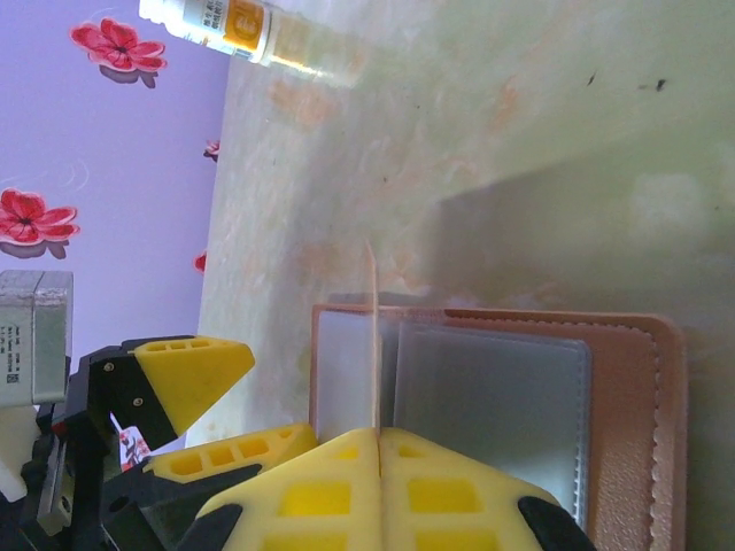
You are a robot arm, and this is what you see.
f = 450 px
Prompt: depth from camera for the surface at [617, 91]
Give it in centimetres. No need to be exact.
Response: About 9 centimetres

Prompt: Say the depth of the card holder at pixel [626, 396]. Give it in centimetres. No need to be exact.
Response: About 8 centimetres

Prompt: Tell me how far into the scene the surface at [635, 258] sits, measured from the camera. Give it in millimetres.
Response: About 86 millimetres

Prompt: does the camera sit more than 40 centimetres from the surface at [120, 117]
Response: Yes

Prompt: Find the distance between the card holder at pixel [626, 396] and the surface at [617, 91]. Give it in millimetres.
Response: About 63 millimetres

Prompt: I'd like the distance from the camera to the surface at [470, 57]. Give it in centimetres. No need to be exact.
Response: About 14 centimetres

